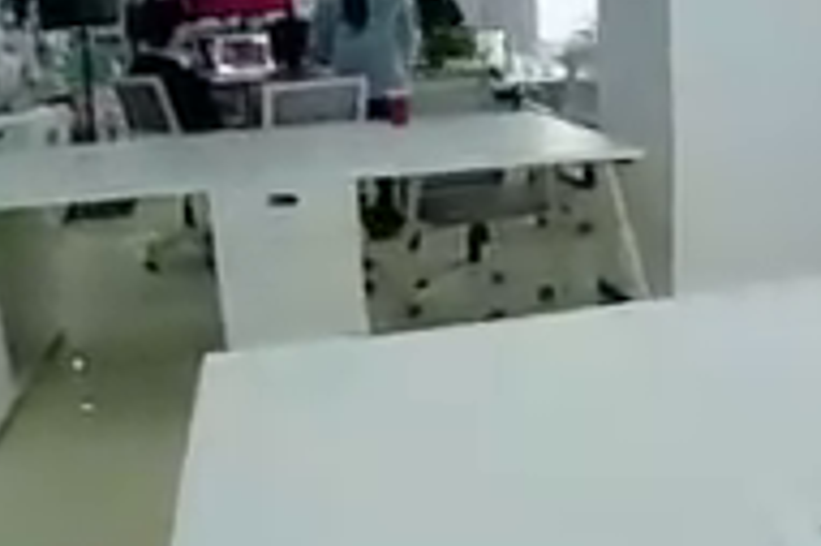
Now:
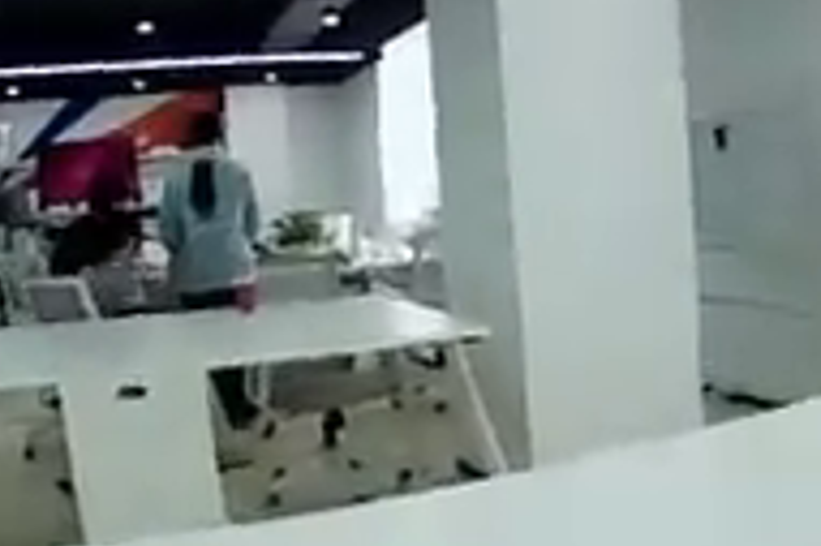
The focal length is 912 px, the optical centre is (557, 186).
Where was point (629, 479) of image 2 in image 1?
[774, 315]
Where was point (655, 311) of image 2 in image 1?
[804, 149]
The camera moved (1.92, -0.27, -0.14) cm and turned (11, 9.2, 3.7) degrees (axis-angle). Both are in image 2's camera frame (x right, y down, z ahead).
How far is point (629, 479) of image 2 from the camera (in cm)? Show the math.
Match in image 1: (774, 315)
Lens distortion: too large to triangulate
Depth by eye: about 108.9 cm
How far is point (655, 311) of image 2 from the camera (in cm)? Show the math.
Match in image 1: (804, 149)
Lens distortion: small
With the camera's turn undone = (804, 149) rotated by (-11, -9.2, -3.7) degrees = (656, 313)
Parallax in y = 313 - 311 = 2 px, too small to triangulate
Depth by eye: about 299.0 cm
